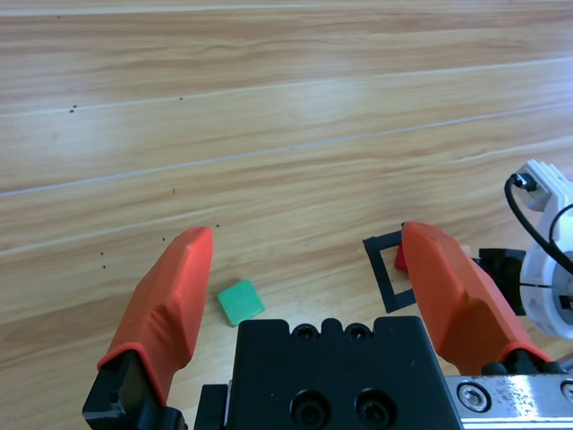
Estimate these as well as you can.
1. depth check: point <558, 414> vs point <111, 301>, which is farther
point <111, 301>
2. Distance of point <134, 191> from camera < 10 inches?
no
3. Between point <558, 414> and the green cube seen at <240, 302>, what's the distance, in inches? Round it.
roughly 14 inches
4. Any idea how far point <558, 243> is from point <563, 109>, in inches? Round it.
roughly 21 inches
